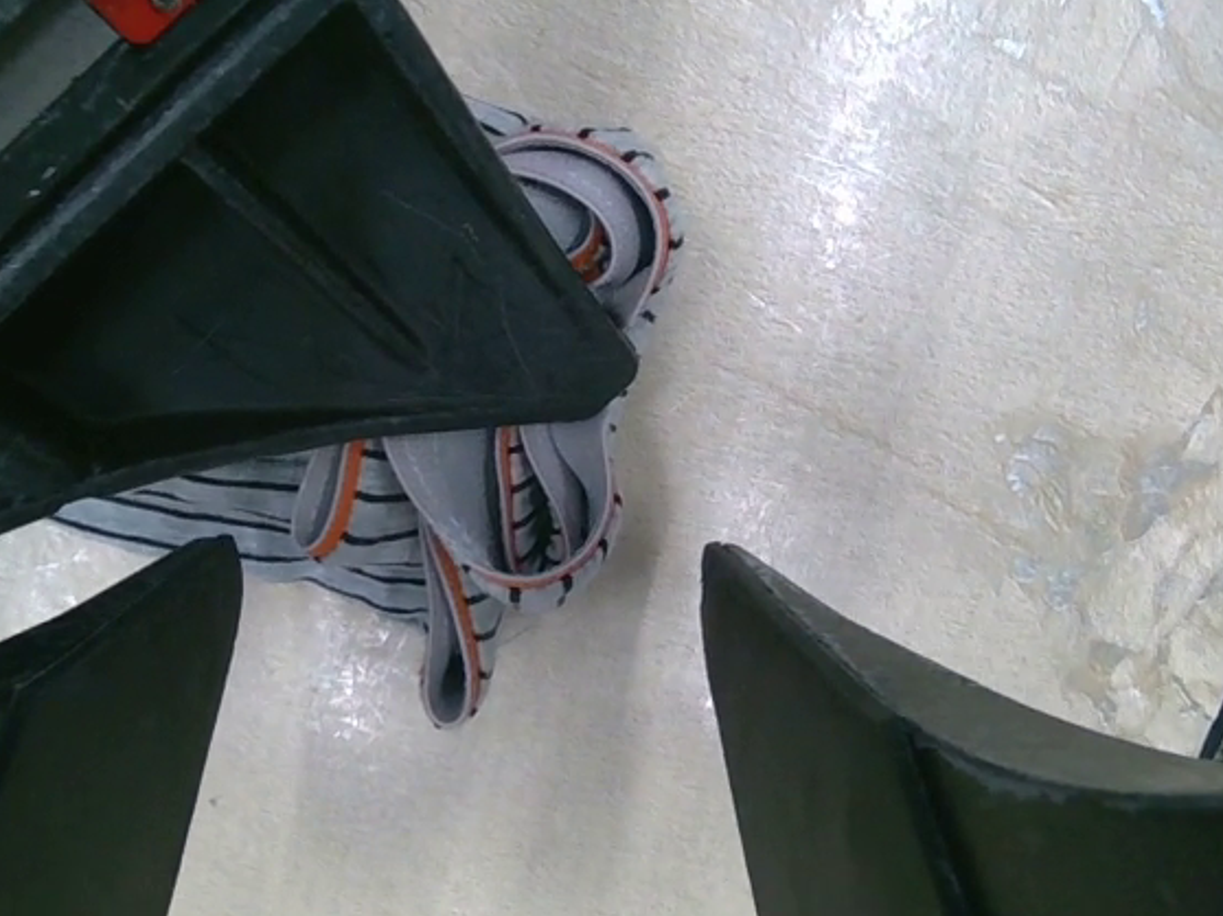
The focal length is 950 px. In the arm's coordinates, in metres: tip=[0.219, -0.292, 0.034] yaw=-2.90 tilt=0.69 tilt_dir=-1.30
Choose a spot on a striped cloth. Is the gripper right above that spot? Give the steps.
Striped cloth: pixel (452, 524)
Spot straight below the gripper: (468, 561)
Gap right in the image ≈ -0.002 m
Gap up in the image ≈ 0.007 m
Image right, in the arm's axes = (cos(yaw), sin(yaw)) = (cos(-2.90), sin(-2.90)) = (-0.971, -0.239)
Image up, in the arm's axes = (-sin(yaw), cos(yaw)) = (0.239, -0.971)
Move = gap right · image right + gap up · image up = -0.002 · (-0.971, -0.239) + 0.007 · (0.239, -0.971) = (0.004, -0.006) m
New position = tip + move = (0.219, -0.292) + (0.004, -0.006) = (0.223, -0.298) m
Length of the move = √(0.004² + (-0.006)²) = 0.007 m
Lined up (within 0.02 m)? 0.007 < 0.02, so yes
